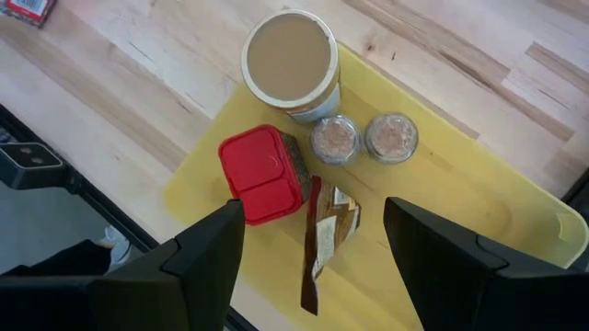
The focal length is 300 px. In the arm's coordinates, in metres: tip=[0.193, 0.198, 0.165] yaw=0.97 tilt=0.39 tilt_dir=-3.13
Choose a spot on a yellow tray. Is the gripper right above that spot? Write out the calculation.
Yellow tray: at (460, 202)
Where the gripper would land: (347, 176)
Offset right in the image ≈ 0.098 m
Offset up in the image ≈ -0.021 m
Image right, in the arm's axes = (cos(yaw), sin(yaw)) = (cos(0.97), sin(0.97)) = (0.565, 0.825)
Image up, in the arm's axes = (-sin(yaw), cos(yaw)) = (-0.825, 0.565)
Move = offset right · image right + offset up · image up = 0.098 · (0.565, 0.825) + (-0.021) · (-0.825, 0.565) = (0.073, 0.069) m
Goal = tip + move = (0.193, 0.198) + (0.073, 0.069) = (0.266, 0.267) m
Distance to move = √(0.073² + 0.069²) = 0.100 m
Lined up (within 0.02 m)? 0.100 ≥ 0.02, so no
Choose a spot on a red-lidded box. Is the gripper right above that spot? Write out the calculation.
Red-lidded box: at (262, 175)
Where the gripper would land: (347, 176)
Offset right in the image ≈ -0.054 m
Offset up in the image ≈ 0.007 m
Image right, in the arm's axes = (cos(yaw), sin(yaw)) = (cos(0.97), sin(0.97)) = (0.565, 0.825)
Image up, in the arm's axes = (-sin(yaw), cos(yaw)) = (-0.825, 0.565)
Move = offset right · image right + offset up · image up = -0.054 · (0.565, 0.825) + 0.007 · (-0.825, 0.565) = (-0.036, -0.041) m
Goal = tip + move = (0.193, 0.198) + (-0.036, -0.041) = (0.157, 0.157) m
Distance to move = √((-0.036)² + (-0.041)²) = 0.055 m
Lined up (within 0.02 m)? 0.055 ≥ 0.02, so no
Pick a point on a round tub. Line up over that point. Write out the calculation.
Round tub: at (290, 60)
Where the gripper would land: (347, 176)
Offset right in the image ≈ -0.029 m
Offset up in the image ≈ 0.077 m
Image right, in the arm's axes = (cos(yaw), sin(yaw)) = (cos(0.97), sin(0.97)) = (0.565, 0.825)
Image up, in the arm's axes = (-sin(yaw), cos(yaw)) = (-0.825, 0.565)
Move = offset right · image right + offset up · image up = -0.029 · (0.565, 0.825) + 0.077 · (-0.825, 0.565) = (-0.080, 0.020) m
Goal = tip + move = (0.193, 0.198) + (-0.080, 0.020) = (0.113, 0.218) m
Distance to move = √((-0.080)² + 0.020²) = 0.082 m
Lined up before moving (within 0.02 m)? 0.082 ≥ 0.02, so no
